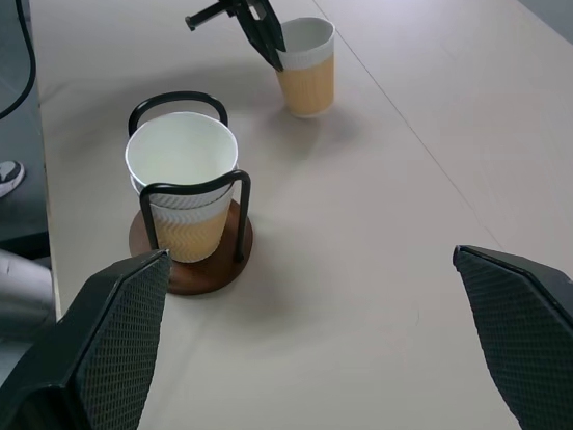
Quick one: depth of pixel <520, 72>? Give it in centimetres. 57.8 cm.
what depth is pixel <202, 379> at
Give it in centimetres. 29.9 cm.
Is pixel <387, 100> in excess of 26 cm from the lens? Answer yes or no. Yes.
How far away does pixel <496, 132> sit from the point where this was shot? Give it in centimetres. 50.4 cm.
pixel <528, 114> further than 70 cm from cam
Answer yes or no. No.
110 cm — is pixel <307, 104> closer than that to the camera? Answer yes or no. Yes.
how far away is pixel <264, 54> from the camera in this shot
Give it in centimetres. 40.6 cm.
